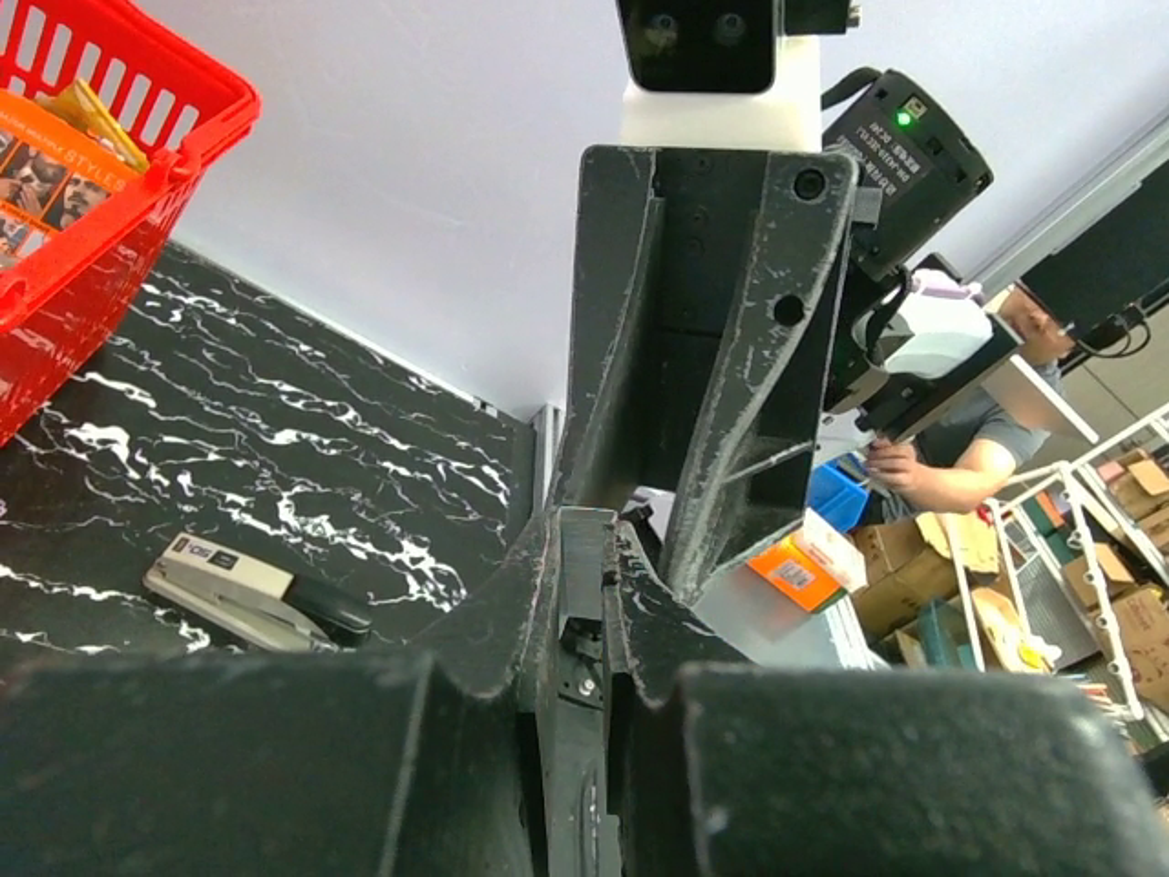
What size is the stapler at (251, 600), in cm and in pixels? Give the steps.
Real size ~ 14.9 cm
Edges: (154, 565), (362, 640)
Size in the image = sqrt((362 - 154)**2 + (640 - 565)**2) = 221 px
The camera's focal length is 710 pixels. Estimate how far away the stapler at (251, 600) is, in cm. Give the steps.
Depth = focal length * real size / size in the image = 710 * 14.9 / 221 = 47.9 cm
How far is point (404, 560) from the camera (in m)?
0.626
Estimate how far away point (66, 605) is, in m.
0.437
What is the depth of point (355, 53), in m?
0.646
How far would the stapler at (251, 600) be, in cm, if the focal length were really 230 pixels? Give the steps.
Depth = focal length * real size / size in the image = 230 * 14.9 / 221 = 15.5 cm
